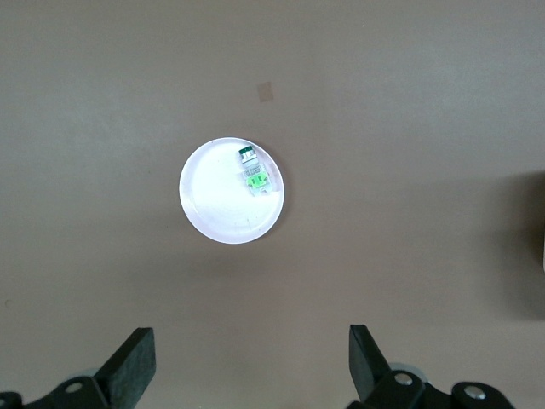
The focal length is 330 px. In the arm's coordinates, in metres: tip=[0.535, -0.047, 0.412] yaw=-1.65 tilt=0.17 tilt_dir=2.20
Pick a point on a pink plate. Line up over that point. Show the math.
Pink plate: at (214, 204)
Spot straight below the gripper: (300, 195)
Gap right in the image: about -0.154 m
Gap up in the image: about -0.016 m
Image right, in the arm's axes = (cos(yaw), sin(yaw)) = (cos(-1.65), sin(-1.65)) = (-0.079, -0.997)
Image up, in the arm's axes = (-sin(yaw), cos(yaw)) = (0.997, -0.079)
Move = gap right * image right + gap up * image up = -0.154 * (-0.079, -0.997) + (-0.016) * (0.997, -0.079) = (-0.004, 0.155) m
New position = tip + move = (0.535, -0.047) + (-0.004, 0.155) = (0.531, 0.108) m
Length of the move = sqrt((-0.004)^2 + 0.155^2) = 0.155 m
Lined up before the move (within 0.02 m)? 0.155 >= 0.02, so no
